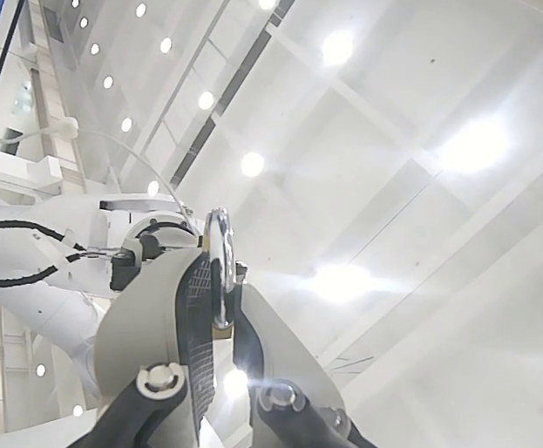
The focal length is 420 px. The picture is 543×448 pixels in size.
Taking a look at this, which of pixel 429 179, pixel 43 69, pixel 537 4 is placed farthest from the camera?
pixel 43 69

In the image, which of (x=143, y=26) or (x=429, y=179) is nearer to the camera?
(x=429, y=179)

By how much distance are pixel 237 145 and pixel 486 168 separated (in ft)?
17.77

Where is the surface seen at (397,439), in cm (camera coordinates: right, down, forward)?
(216.5, 361.2, 672.7)

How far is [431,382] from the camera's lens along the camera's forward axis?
265.29 inches

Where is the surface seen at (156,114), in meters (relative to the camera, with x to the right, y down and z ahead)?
(-3.157, -2.985, 11.751)

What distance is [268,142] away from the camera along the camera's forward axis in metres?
10.04

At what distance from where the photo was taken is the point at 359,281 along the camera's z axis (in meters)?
8.09

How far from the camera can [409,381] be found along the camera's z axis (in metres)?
6.94

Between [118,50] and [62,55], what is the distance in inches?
90.17

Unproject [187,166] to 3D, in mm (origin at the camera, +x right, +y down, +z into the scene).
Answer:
(-2244, -1520, 11400)

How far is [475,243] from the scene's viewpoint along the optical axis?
710.2 cm

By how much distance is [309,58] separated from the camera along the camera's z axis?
32.194ft

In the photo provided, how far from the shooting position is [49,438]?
44.4 cm

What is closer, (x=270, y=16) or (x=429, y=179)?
(x=429, y=179)

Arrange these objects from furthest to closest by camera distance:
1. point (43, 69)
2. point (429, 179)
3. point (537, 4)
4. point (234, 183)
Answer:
point (43, 69) → point (234, 183) → point (429, 179) → point (537, 4)

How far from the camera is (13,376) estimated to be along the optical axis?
32.037ft

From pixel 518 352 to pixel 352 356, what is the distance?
2.76 m

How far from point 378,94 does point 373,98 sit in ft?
0.36

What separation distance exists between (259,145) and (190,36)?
3824mm

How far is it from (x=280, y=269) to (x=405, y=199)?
2.85 meters

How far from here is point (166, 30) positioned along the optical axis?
1203.5 centimetres

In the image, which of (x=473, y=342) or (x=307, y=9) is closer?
(x=473, y=342)
